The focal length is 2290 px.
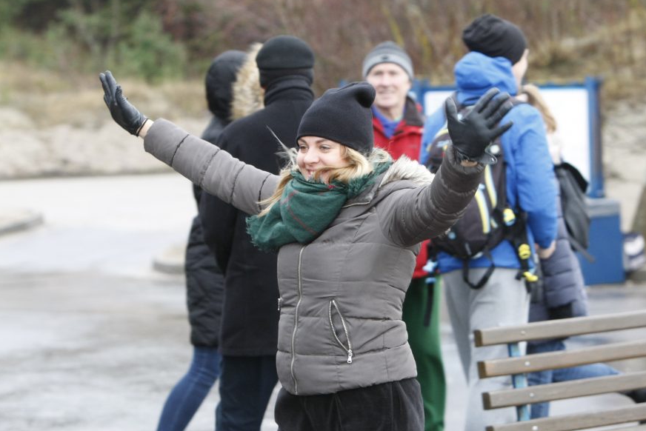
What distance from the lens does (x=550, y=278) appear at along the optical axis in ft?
32.9

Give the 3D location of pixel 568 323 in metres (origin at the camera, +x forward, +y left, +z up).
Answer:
(8.34, -0.90, -0.39)

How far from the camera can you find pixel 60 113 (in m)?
64.9

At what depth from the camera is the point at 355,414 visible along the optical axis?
21.8 feet

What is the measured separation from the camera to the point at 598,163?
20.9m

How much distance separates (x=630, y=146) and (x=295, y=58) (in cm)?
2422

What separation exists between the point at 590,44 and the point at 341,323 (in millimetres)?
31125

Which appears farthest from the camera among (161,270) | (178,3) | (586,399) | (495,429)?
(178,3)

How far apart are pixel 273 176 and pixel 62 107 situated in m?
58.6

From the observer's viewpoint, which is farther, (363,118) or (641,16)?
(641,16)

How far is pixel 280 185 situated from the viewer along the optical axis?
7082mm

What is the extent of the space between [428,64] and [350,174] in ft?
85.6

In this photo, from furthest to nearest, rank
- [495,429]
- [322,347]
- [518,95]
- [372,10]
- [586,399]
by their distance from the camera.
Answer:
1. [372,10]
2. [586,399]
3. [518,95]
4. [495,429]
5. [322,347]

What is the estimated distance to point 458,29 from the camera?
32657mm

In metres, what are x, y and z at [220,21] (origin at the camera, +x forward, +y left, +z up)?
(52.84, 2.37, 4.49)

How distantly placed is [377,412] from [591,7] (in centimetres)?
3144

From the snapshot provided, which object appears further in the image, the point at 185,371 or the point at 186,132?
the point at 185,371

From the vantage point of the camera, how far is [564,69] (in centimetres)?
3700

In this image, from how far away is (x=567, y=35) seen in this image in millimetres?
37408

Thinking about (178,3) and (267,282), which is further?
(178,3)

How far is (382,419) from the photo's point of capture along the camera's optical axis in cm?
664

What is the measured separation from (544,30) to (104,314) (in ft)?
56.3

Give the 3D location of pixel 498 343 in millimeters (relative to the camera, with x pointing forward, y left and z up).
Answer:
(8126, -622, -454)
